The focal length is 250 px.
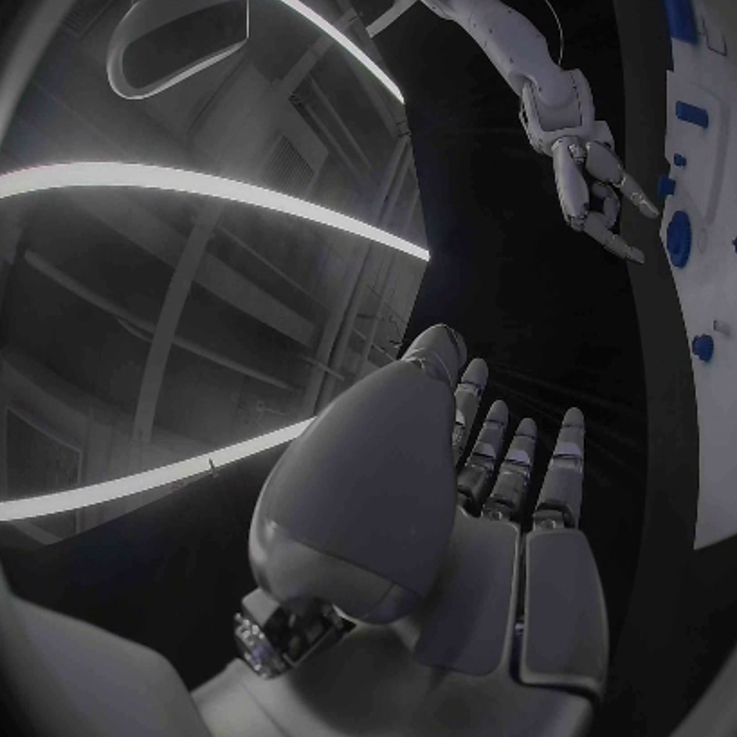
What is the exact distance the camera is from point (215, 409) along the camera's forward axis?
2.18m

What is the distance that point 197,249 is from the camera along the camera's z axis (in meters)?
1.75

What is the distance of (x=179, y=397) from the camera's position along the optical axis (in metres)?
1.99

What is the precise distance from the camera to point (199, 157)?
1609 millimetres

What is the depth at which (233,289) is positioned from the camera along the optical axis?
2.05 meters

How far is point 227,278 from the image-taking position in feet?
6.58

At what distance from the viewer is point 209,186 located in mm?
1138

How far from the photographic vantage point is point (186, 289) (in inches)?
69.10
